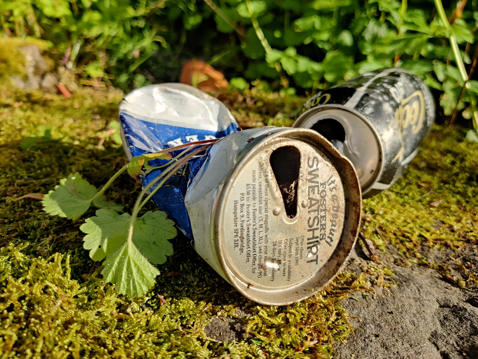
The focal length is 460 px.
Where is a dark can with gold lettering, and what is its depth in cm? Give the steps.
Location: (374, 123)
Endpoints: (295, 121), (431, 125)
Size in pixels = √((431 − 295)² + (125 − 121)²) = 136 px
Real size ≈ 7.3 cm
Distance from the camera = focal length × real size ÷ size in pixels = 460 × 7.3 ÷ 136 = 24.7 cm
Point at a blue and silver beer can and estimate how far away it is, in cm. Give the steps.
Location: (263, 206)
Endpoints: (122, 106), (343, 262)
Size in pixels = √((343 − 122)² + (262 − 106)²) = 271 px
Real size ≈ 11.4 cm
Distance from the camera = focal length × real size ÷ size in pixels = 460 × 11.4 ÷ 271 = 19.4 cm
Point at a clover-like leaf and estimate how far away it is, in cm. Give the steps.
Location: (127, 252)
Endpoints: (81, 225), (163, 262)
Size in pixels = √((163 − 81)² + (262 − 225)²) = 90 px
Real size ≈ 3.9 cm
Distance from the camera = focal length × real size ÷ size in pixels = 460 × 3.9 ÷ 90 = 19.9 cm
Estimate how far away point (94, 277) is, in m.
0.20
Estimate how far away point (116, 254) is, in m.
0.19
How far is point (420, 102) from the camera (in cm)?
26.1
